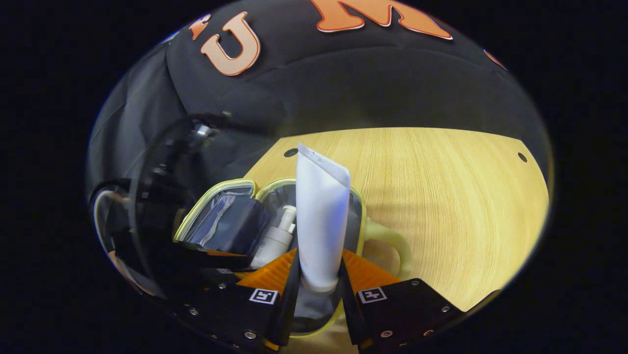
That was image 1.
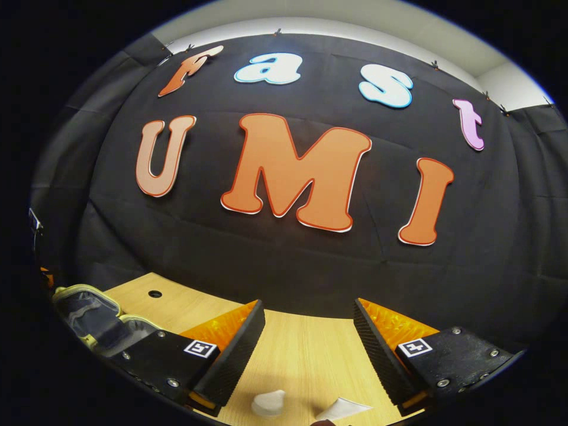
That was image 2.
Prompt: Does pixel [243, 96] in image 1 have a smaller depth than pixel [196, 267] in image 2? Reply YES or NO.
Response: YES

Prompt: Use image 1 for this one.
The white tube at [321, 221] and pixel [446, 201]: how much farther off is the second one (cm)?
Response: 11.9

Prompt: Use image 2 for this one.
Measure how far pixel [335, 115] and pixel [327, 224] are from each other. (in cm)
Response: 32.3

